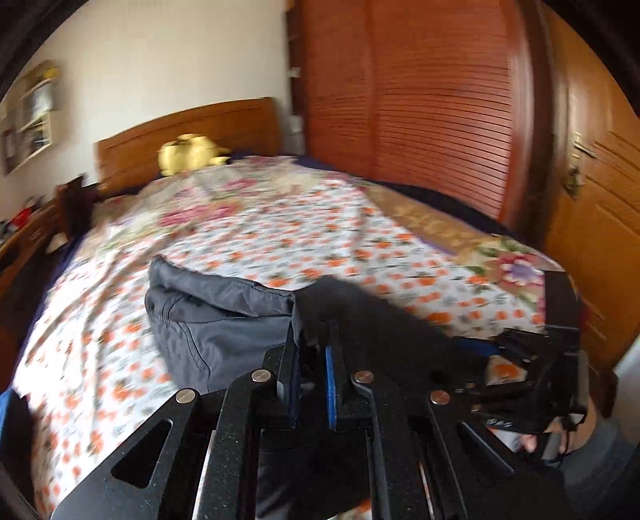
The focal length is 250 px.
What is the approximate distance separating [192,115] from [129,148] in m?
0.503

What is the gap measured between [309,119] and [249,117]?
47.4 cm

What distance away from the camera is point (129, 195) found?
3.996 ft

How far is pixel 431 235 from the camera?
565 mm

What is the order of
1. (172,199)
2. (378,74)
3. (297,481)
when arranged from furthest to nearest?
(172,199)
(378,74)
(297,481)

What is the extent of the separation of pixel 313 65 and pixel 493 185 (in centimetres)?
125.1

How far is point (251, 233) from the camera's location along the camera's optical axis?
2.221ft

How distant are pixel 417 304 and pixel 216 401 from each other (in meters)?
0.393

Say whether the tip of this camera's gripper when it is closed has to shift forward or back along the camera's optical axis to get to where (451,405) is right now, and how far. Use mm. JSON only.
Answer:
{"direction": "back", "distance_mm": 73}

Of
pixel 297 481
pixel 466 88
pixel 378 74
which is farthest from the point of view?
pixel 378 74

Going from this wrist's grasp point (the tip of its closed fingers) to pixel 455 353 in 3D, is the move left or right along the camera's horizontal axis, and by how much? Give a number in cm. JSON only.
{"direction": "right", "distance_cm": 16.3}

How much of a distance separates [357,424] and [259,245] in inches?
22.93

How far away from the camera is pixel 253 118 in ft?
5.001

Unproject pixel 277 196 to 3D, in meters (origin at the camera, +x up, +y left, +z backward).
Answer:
(0.274, 0.137, -0.901)

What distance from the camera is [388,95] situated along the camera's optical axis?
81.5cm

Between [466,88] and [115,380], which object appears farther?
[466,88]

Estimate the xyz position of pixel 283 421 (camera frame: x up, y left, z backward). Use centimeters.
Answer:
(-4.7, 0.9, -6.5)

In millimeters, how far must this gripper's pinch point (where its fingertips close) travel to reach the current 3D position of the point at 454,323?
317

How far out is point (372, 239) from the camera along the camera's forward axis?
588 mm

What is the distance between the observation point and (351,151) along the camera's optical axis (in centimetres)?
117.5

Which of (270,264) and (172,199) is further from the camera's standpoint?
(172,199)

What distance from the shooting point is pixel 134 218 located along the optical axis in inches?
36.61

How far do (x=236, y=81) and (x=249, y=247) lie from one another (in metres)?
1.582

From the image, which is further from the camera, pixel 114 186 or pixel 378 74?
pixel 114 186

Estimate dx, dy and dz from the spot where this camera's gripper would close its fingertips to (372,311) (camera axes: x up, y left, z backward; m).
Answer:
(-0.020, -0.076, -0.180)

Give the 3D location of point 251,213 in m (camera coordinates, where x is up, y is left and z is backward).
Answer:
(0.183, 0.208, -0.786)

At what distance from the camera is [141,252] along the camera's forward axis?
598mm
